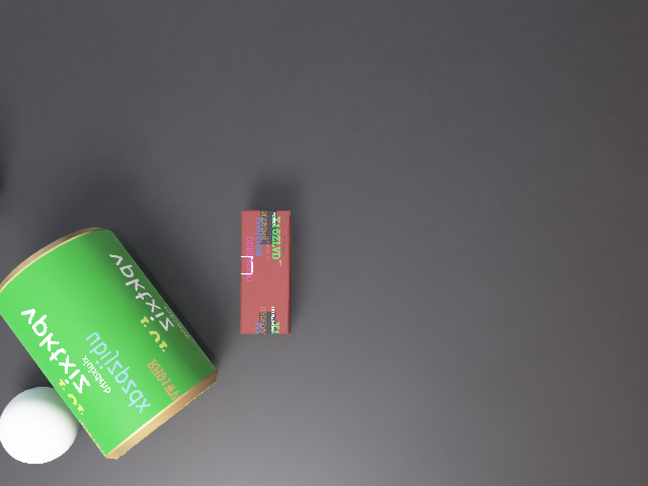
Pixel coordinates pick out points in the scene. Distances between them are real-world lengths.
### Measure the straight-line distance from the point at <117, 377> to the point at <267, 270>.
101 mm

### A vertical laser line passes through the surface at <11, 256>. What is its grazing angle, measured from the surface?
90°

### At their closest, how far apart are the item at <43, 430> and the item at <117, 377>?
8 mm

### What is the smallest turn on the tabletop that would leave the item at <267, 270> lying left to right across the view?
90°

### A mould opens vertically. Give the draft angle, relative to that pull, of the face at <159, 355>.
50°

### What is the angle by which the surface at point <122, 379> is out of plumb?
84°

